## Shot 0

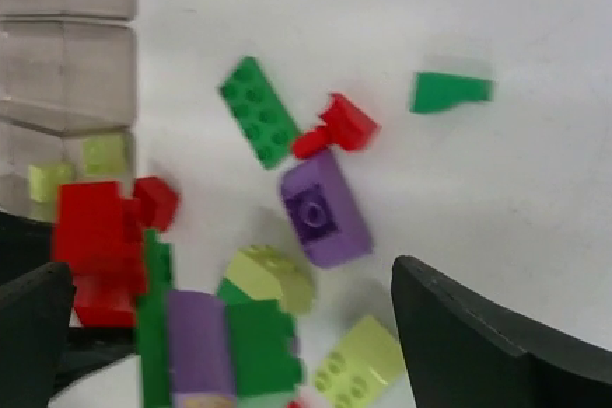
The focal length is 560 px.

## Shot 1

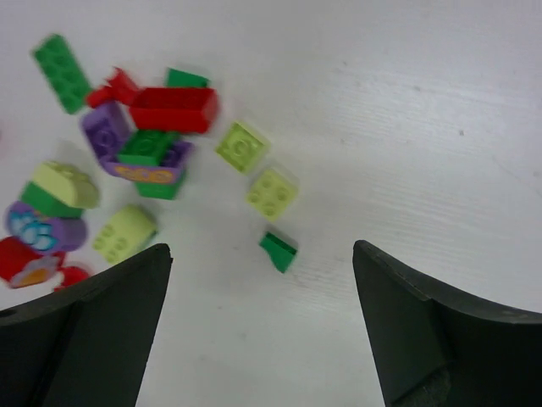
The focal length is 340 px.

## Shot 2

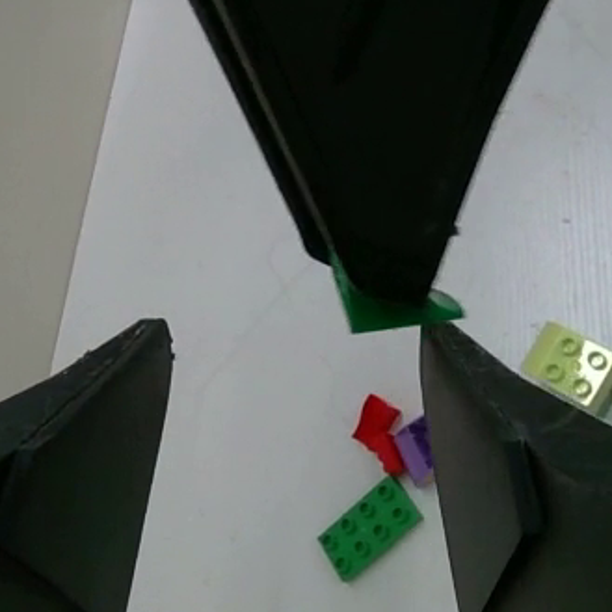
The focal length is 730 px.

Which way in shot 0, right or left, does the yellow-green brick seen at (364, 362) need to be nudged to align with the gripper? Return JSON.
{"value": "left"}
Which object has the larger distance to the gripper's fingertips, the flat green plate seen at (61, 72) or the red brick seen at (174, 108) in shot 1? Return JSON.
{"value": "flat green plate"}
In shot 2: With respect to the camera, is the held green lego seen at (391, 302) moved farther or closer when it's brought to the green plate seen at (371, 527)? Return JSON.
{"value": "farther"}
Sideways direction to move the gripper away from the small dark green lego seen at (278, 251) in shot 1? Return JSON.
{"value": "left"}
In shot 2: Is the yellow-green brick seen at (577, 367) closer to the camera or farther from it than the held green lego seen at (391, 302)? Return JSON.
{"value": "farther"}
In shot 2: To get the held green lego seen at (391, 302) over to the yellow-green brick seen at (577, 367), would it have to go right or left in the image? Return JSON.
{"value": "right"}
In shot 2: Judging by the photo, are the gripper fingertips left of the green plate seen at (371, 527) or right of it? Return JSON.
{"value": "left"}
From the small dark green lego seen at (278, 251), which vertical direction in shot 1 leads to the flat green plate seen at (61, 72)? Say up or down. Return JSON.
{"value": "up"}
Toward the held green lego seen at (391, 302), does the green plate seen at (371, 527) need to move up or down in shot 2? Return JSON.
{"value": "up"}
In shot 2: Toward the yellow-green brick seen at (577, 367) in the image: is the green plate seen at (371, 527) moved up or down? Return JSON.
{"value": "up"}
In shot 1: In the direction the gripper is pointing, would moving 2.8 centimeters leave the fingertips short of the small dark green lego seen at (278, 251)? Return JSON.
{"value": true}
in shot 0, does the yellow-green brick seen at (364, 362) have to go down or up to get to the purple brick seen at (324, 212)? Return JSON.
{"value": "up"}
